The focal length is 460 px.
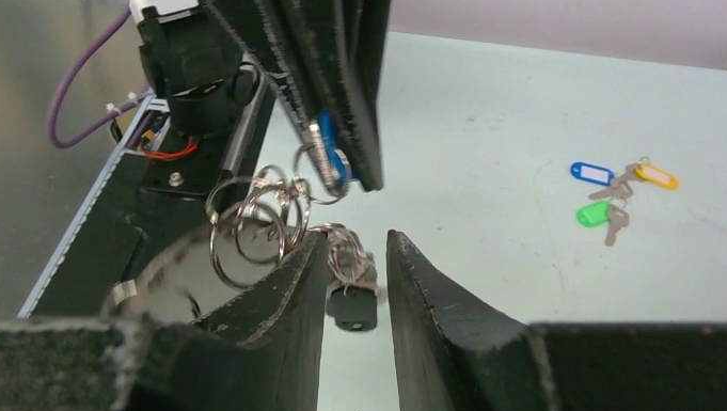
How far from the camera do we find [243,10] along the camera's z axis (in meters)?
0.112

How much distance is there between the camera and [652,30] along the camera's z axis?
0.701 metres

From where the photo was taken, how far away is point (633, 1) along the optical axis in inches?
26.27

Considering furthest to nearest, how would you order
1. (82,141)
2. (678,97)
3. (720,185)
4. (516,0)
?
(516,0) → (678,97) → (720,185) → (82,141)

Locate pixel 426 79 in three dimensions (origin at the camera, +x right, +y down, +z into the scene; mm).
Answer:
(83, -166, 601)

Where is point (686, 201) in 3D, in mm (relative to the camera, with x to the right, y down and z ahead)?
(359, -5, 509)

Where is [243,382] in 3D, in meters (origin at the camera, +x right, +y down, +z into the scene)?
(-0.013, 0.019, 0.050)

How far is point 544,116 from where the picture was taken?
575 millimetres

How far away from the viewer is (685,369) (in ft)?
0.108

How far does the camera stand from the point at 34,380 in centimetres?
3.2

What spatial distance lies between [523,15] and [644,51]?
21.2cm

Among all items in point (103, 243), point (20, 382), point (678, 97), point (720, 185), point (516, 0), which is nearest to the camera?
point (20, 382)

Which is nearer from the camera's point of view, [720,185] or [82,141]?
[82,141]

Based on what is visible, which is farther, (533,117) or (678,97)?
(678,97)

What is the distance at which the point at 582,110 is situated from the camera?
1.931 feet

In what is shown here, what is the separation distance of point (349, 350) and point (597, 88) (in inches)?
19.34

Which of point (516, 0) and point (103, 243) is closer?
point (103, 243)

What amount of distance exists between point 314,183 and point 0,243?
29.2cm

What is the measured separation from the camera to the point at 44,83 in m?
0.541

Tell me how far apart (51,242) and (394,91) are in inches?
16.02

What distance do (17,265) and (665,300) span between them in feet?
1.928

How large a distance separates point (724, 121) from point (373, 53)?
0.654 m

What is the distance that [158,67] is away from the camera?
15.53 inches
